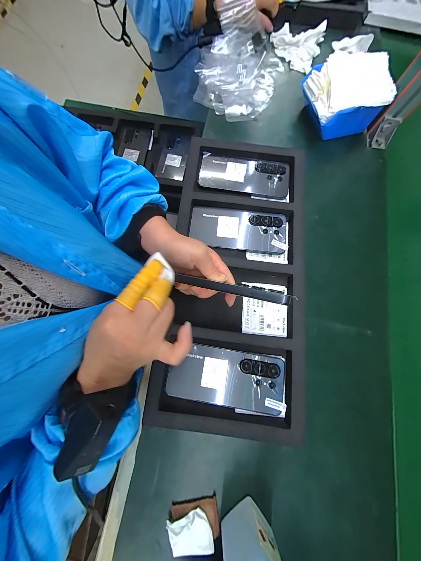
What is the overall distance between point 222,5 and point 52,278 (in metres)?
0.662

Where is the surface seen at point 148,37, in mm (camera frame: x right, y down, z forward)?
(-158, -614, 484)

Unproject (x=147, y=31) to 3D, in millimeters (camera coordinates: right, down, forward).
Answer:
(-155, -620, 475)

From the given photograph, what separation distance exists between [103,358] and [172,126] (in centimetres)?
64.3

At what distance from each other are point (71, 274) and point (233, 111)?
47.5cm

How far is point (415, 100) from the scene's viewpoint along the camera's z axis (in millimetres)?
354

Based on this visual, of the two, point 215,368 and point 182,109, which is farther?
point 182,109

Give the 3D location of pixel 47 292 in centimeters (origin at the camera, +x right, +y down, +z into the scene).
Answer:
(-15.3, 1.1, 17.9)

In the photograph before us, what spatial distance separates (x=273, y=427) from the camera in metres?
0.258

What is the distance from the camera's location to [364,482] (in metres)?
0.264

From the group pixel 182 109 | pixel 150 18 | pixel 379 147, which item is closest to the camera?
pixel 379 147

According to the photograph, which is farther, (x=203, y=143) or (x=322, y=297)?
(x=203, y=143)

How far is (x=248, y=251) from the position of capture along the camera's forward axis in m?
0.335

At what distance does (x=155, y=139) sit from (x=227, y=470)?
75.6cm

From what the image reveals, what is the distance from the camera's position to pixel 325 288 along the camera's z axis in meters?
0.333

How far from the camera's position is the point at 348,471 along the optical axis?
0.270 metres

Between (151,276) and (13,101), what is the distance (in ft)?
0.576

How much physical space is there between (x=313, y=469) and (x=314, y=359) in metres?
0.151

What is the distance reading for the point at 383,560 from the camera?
0.249m

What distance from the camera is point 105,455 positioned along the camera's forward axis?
19.1cm

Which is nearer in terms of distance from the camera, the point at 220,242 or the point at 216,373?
the point at 216,373

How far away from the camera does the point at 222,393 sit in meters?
0.277

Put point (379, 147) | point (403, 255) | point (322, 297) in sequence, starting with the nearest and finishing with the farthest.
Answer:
point (322, 297)
point (379, 147)
point (403, 255)
